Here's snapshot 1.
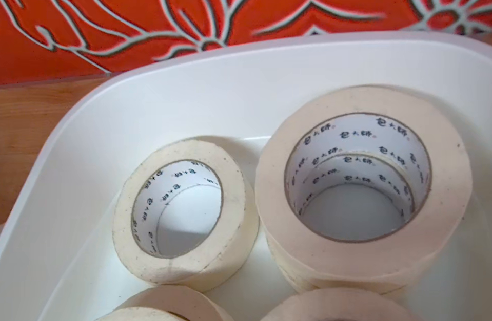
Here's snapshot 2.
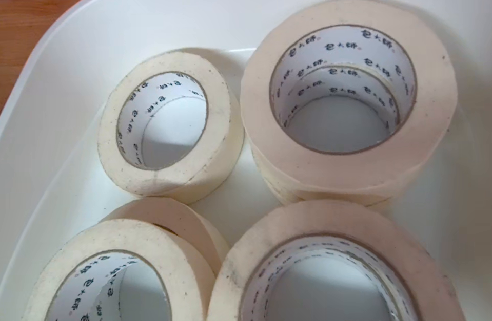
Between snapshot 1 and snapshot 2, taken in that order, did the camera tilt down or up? down
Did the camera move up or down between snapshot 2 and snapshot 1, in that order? up
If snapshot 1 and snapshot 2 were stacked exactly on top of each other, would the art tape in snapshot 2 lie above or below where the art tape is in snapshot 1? above
